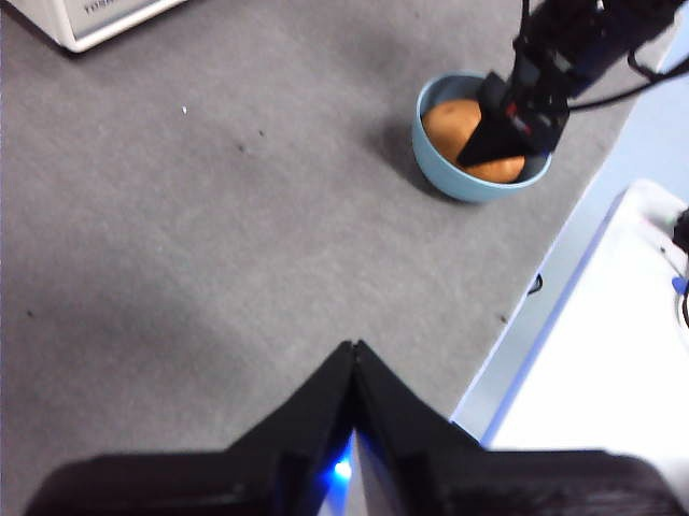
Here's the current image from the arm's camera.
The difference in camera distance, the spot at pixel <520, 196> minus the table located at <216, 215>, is eight centimetres.
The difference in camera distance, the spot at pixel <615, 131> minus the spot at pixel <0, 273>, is twenty-one centimetres.
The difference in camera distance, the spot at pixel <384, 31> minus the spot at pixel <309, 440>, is forty-three centimetres.
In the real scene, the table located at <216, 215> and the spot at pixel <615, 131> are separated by forty-three centimetres, point to point.
